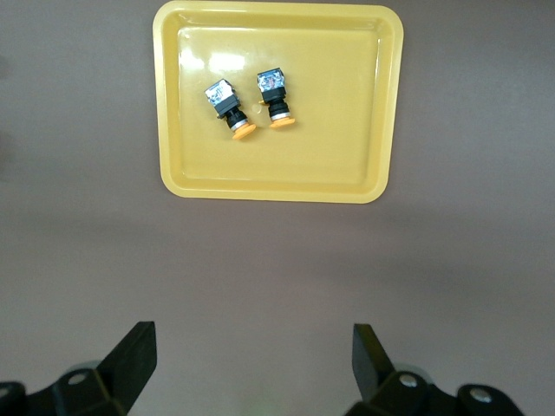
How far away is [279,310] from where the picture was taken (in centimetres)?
56.8

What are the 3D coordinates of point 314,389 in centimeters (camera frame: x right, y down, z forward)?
(6.3, 32.6, 60.3)

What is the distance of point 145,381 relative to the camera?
5.51 inches

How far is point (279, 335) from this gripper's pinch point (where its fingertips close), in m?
0.446

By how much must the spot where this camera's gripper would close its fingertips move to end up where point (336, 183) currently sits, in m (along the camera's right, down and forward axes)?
(0.098, -0.100, 0.355)

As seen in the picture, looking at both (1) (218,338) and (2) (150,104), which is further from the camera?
(1) (218,338)

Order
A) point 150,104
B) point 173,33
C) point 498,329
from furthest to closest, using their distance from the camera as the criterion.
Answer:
1. point 498,329
2. point 150,104
3. point 173,33

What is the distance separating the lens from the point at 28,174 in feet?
1.726

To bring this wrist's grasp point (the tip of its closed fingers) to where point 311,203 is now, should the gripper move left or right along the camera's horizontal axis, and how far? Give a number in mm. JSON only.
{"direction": "right", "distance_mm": 60}

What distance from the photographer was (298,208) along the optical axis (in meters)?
0.525

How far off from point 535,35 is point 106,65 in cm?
60.4

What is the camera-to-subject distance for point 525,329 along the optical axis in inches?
22.10

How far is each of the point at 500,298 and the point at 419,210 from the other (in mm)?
211

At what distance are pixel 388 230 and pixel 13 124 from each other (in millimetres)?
600

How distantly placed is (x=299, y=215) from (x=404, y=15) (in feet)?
1.042

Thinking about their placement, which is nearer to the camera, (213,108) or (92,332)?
(213,108)

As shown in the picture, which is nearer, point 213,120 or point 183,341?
point 213,120

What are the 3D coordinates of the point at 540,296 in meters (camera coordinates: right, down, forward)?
(0.430, 0.144, 0.547)

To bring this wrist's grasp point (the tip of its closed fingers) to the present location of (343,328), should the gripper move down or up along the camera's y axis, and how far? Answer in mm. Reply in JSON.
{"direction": "down", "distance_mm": 145}

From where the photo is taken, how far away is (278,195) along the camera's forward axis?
50.5 centimetres

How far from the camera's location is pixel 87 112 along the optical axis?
1.643 ft

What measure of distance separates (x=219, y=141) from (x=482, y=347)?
55.9 centimetres

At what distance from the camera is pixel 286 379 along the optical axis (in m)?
0.600

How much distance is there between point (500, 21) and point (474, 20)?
0.035 meters

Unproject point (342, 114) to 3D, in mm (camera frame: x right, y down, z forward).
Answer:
(92, -139, 493)

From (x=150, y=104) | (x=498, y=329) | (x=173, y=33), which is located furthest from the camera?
(x=498, y=329)

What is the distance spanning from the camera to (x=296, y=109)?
0.494m
